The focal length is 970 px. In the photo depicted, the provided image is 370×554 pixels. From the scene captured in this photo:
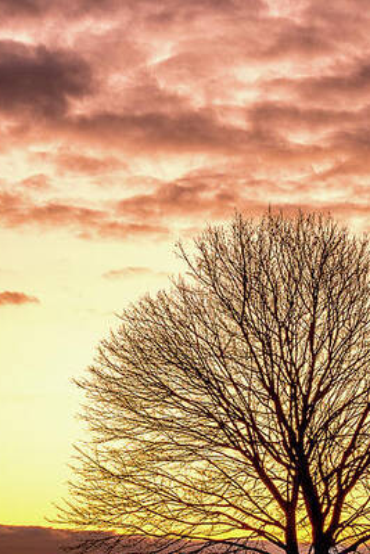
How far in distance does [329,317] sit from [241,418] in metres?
3.78

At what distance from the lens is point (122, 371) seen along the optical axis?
27704 millimetres

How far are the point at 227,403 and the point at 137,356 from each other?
3.00 metres

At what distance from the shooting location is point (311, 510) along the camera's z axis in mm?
25794

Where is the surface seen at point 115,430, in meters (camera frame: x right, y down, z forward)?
(-1.95, 4.33, 27.20)

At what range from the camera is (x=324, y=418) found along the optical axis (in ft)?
86.3

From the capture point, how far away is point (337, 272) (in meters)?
27.5

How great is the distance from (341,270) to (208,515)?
7864 mm

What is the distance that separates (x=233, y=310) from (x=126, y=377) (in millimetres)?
3581

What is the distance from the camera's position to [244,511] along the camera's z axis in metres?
26.4

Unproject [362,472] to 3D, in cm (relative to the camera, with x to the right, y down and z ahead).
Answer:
(484, 536, 2592)

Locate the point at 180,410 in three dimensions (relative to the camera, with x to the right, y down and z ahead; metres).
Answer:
(-0.12, 3.75, 26.89)

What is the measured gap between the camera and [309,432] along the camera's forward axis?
26.1m

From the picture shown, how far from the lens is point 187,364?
26992mm

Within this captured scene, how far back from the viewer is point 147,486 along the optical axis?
26435 mm

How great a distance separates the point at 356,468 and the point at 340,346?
3.42m

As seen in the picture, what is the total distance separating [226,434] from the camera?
2649 centimetres

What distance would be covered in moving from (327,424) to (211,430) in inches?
127
